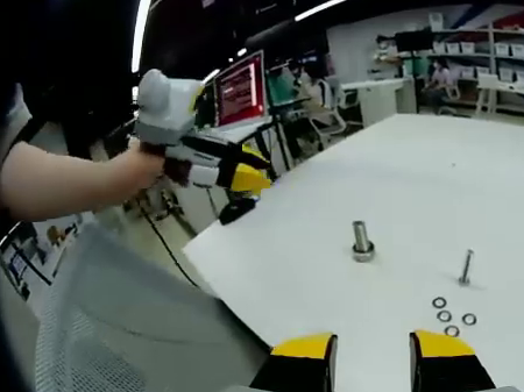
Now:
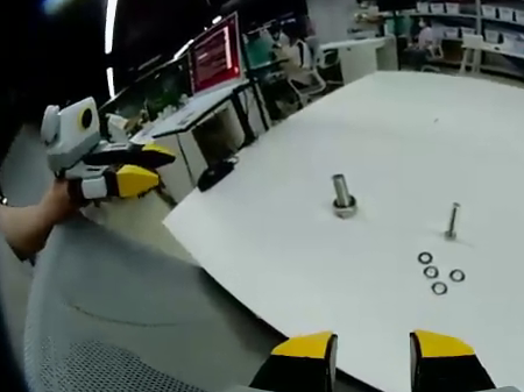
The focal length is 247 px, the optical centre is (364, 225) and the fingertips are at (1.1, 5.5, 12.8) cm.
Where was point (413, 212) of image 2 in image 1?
[429, 258]
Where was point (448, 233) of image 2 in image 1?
[462, 279]
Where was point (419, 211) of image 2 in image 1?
[435, 256]
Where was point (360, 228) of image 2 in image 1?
[376, 273]
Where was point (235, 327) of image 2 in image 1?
[252, 360]
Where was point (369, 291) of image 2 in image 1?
[383, 333]
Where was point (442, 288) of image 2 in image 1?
[455, 330]
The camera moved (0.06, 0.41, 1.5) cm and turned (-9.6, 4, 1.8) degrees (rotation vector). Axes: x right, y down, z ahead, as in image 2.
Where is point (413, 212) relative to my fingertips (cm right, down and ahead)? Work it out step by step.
In image 1: (429, 258)
Lens distortion: small
With the camera's turn undone = (429, 258) rotated by (9.6, -4, -1.8) degrees = (411, 214)
Disparity in x = 411 - 413 = -2 px, too small to triangulate
Depth: about 37.0 cm
Right of the camera: about 7.6 cm
Down from the camera: about -2.0 cm
Offset = (right, down, depth) - fingertips = (7.6, -2.0, 37.0) - (1.1, 5.5, 12.8) = (6.5, -7.5, 24.2) cm
Between the fingers? no
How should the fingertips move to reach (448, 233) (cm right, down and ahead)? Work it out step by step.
In image 1: (462, 279)
Lens distortion: small
With the camera's turn undone = (462, 279) rotated by (9.6, -4, -1.8) degrees = (442, 233)
Disparity in x = 442 - 448 = -6 px, too small to triangulate
Depth: about 32.2 cm
Right of the camera: about 11.5 cm
Down from the camera: about 1.1 cm
Offset = (right, down, depth) - fingertips = (11.5, 1.1, 32.2) - (1.1, 5.5, 12.8) = (10.4, -4.4, 19.4) cm
Between the fingers? no
